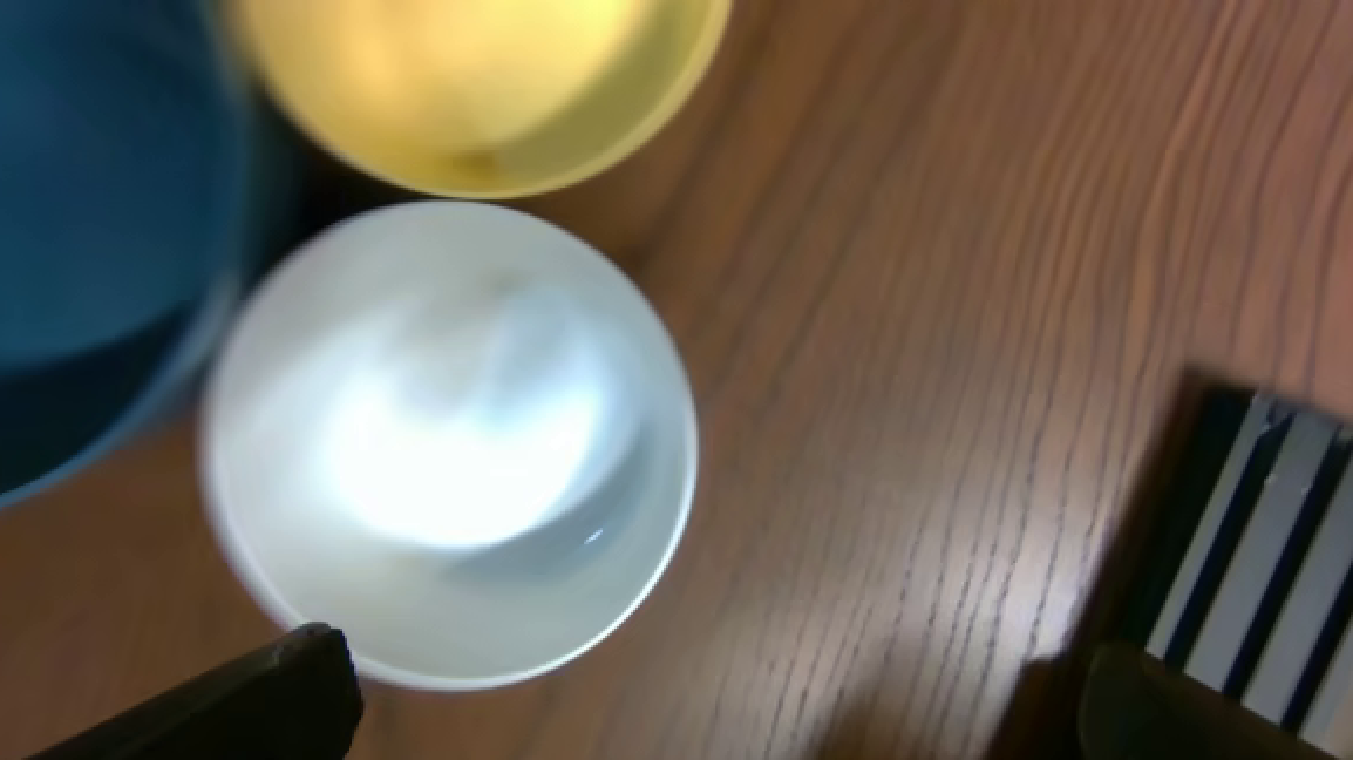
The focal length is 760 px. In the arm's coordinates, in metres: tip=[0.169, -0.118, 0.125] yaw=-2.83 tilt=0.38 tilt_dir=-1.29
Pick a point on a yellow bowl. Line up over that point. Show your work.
Yellow bowl: at (484, 97)
Spot straight below the gripper: (706, 509)
Offset right in the image ≈ -0.065 m
Offset up in the image ≈ 0.123 m
Image right, in the arm's axes = (cos(yaw), sin(yaw)) = (cos(-2.83), sin(-2.83)) = (-0.952, -0.307)
Image up, in the arm's axes = (-sin(yaw), cos(yaw)) = (0.307, -0.952)
Move = offset right · image right + offset up · image up = -0.065 · (-0.952, -0.307) + 0.123 · (0.307, -0.952) = (0.100, -0.097) m
Target = tip + move = (0.169, -0.118) + (0.100, -0.097) = (0.269, -0.215) m
Length of the move = √(0.100² + (-0.097)²) = 0.139 m
Lined up to begin with (within 0.02 m)? 0.139 ≥ 0.02, so no
